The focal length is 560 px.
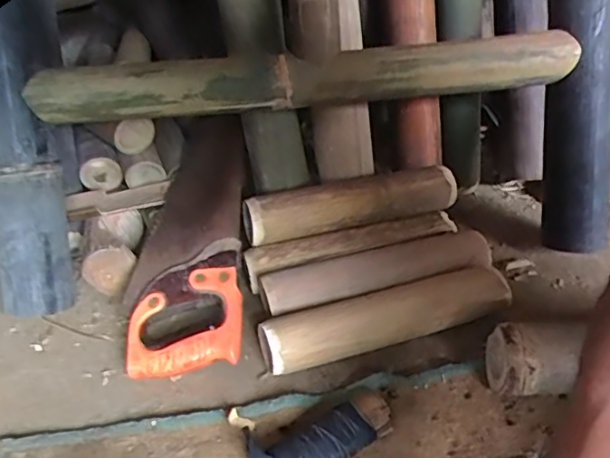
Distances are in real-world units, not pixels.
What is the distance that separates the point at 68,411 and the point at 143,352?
0.09 m

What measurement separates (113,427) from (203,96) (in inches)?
13.24

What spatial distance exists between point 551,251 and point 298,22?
1.386ft

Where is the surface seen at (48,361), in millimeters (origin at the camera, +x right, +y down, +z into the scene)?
(-271, 140, 593)

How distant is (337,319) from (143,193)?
0.990ft

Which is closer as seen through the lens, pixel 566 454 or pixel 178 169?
pixel 566 454

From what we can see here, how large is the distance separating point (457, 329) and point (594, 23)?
1.217 ft

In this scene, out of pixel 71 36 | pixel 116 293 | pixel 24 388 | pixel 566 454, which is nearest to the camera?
pixel 566 454

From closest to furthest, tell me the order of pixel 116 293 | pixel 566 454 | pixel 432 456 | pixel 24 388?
1. pixel 566 454
2. pixel 432 456
3. pixel 24 388
4. pixel 116 293

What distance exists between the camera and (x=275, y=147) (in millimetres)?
726

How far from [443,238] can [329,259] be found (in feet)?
0.46

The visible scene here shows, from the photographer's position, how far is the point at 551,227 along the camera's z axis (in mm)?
702

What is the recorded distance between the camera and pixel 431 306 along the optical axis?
1.893 ft

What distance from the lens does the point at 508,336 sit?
1.671ft

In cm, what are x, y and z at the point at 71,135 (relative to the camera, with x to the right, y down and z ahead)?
(-30.1, -12.0, 72.4)

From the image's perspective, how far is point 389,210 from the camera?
67.5 centimetres

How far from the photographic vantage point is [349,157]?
2.310 feet

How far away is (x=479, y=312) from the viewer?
1.955 ft

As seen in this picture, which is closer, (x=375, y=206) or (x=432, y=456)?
(x=432, y=456)

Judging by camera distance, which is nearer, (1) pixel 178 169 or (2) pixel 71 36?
(1) pixel 178 169

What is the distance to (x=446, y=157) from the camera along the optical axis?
0.78 meters

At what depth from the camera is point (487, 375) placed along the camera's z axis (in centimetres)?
54.7

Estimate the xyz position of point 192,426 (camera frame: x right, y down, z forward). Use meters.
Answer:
(-0.103, 0.181, 0.514)
